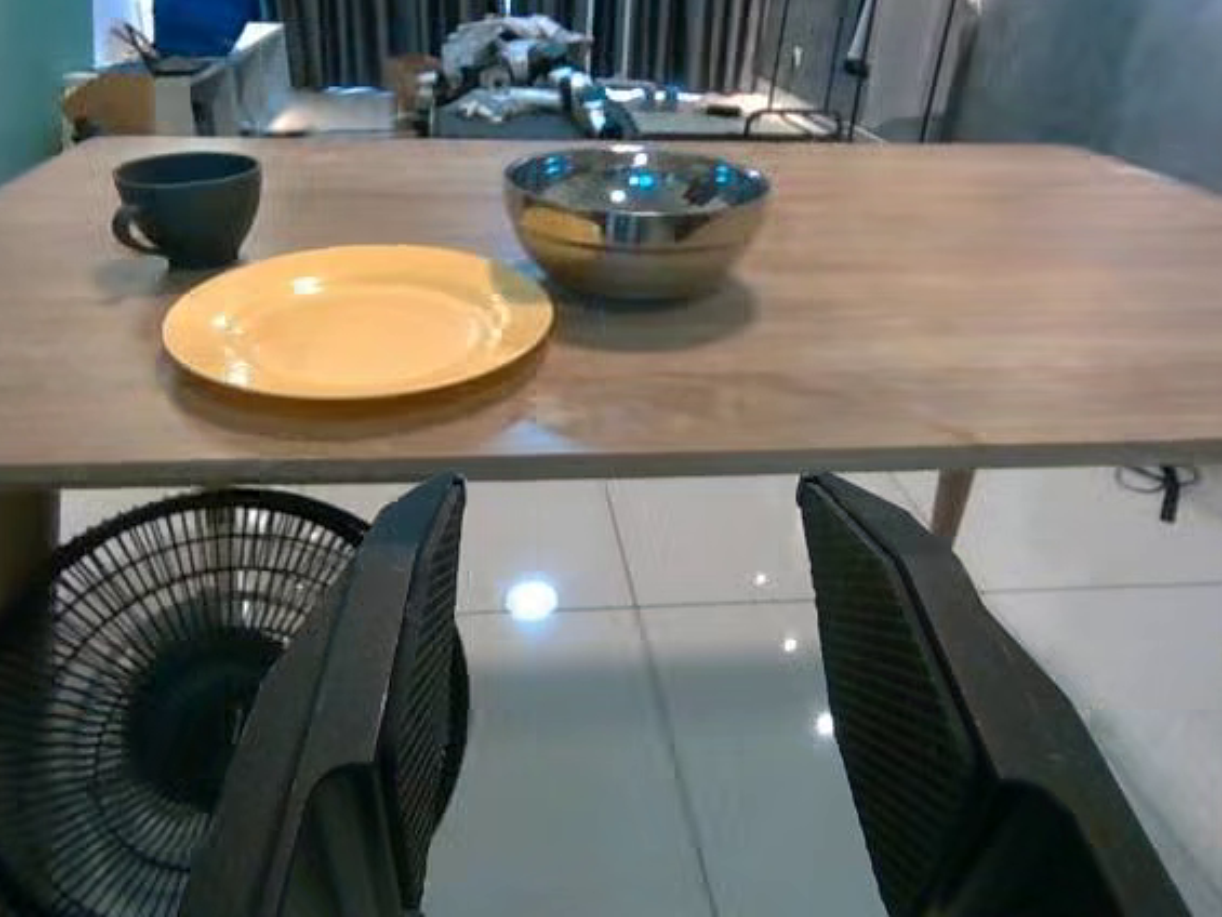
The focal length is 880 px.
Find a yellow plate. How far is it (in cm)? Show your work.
Location: (327, 323)
Endpoints: (165, 323), (550, 323)
Size in the image = 550 - 165 = 385 px
Physical size: about 20.0 cm
Depth = focal length * physical size / size in the image = 880 * 20.0 / 385 = 45.7 cm
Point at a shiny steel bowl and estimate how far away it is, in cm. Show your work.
Location: (658, 236)
Endpoints: (513, 221), (762, 221)
Size in the image = 762 - 513 = 249 px
Physical size: about 14.7 cm
Depth = focal length * physical size / size in the image = 880 * 14.7 / 249 = 52.0 cm
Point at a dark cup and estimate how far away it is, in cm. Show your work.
Location: (213, 219)
Endpoints: (120, 209), (256, 209)
Size in the image = 256 - 120 = 136 px
Physical size: about 8.3 cm
Depth = focal length * physical size / size in the image = 880 * 8.3 / 136 = 53.7 cm
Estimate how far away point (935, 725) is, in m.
0.071
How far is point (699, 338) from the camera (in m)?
0.488
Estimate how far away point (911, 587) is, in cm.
8.0
